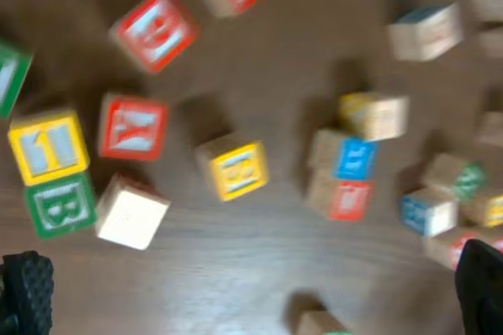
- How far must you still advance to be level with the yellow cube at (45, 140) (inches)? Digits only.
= 3.9
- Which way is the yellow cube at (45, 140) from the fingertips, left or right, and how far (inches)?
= left 3.8
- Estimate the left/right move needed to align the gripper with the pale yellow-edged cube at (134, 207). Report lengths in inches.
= left 2.4
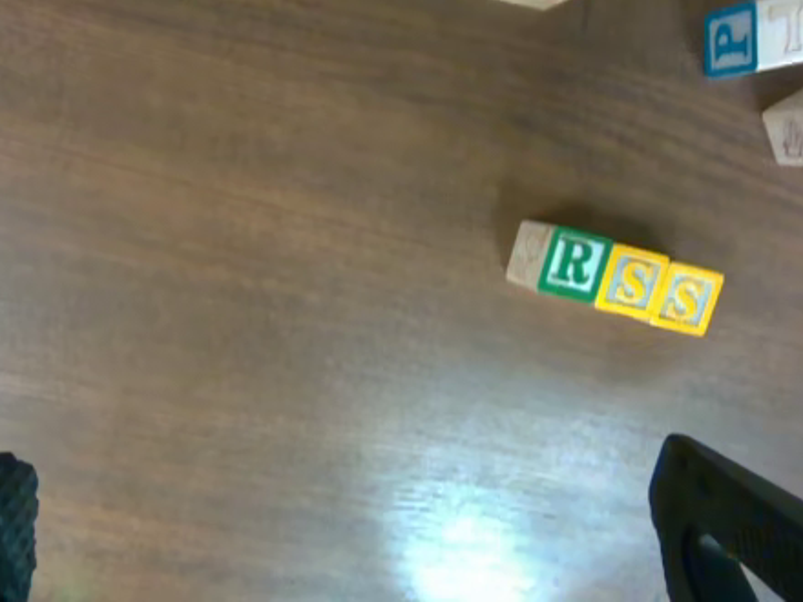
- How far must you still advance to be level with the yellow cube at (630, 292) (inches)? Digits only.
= 6.5
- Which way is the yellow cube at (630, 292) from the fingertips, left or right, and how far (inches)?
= right 5.5
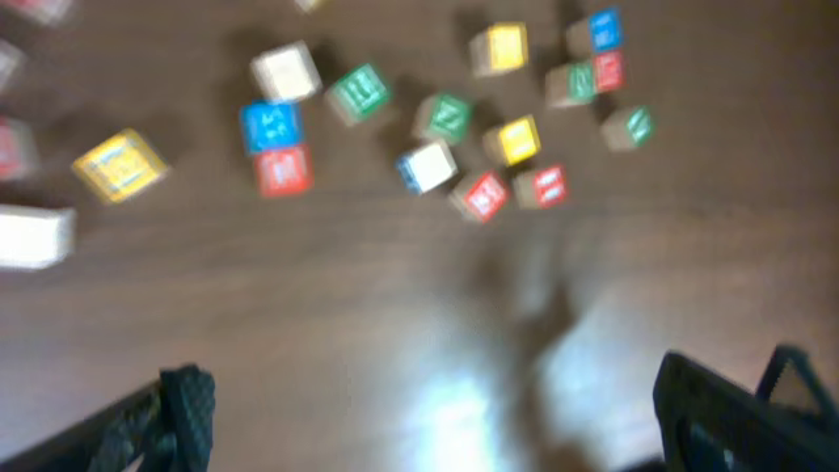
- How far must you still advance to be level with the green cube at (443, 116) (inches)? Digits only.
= 10.8
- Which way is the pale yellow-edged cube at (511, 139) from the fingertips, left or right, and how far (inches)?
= right 3.1
